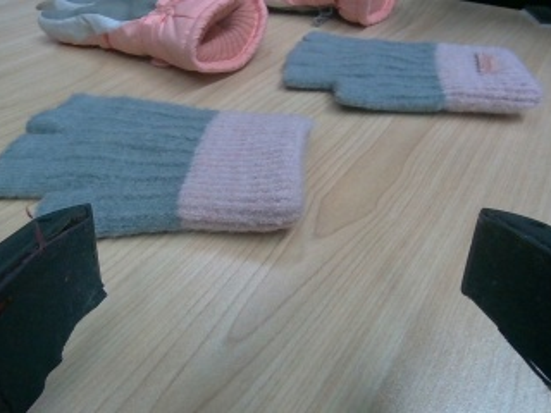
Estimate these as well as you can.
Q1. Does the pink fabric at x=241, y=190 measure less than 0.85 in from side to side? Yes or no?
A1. no

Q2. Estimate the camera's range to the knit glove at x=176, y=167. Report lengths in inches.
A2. approximately 7.1 in

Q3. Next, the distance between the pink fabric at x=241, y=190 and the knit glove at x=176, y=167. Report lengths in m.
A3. approximately 0.038 m

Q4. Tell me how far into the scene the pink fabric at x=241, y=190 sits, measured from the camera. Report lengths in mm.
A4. approximately 162 mm

